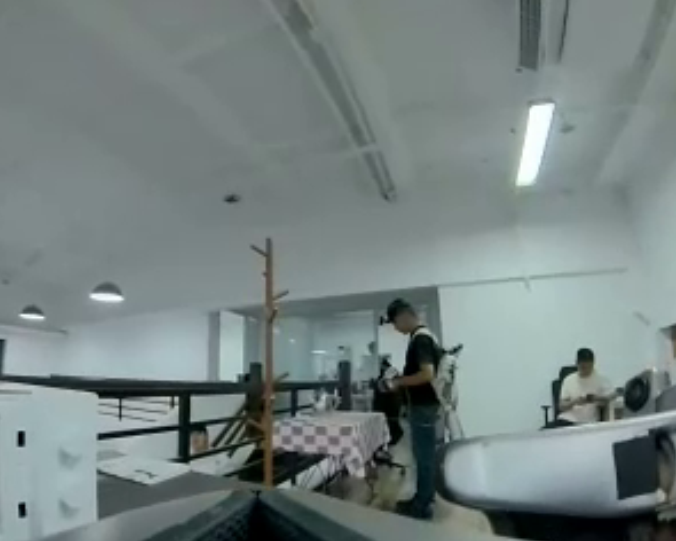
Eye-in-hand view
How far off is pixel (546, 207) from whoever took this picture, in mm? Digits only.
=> 4264
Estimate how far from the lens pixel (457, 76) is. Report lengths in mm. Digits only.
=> 2996
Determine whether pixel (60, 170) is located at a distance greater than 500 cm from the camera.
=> no
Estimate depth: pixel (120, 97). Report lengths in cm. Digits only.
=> 268.3
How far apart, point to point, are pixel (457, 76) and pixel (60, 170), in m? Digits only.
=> 4.234
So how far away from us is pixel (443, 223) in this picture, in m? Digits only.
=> 4.535
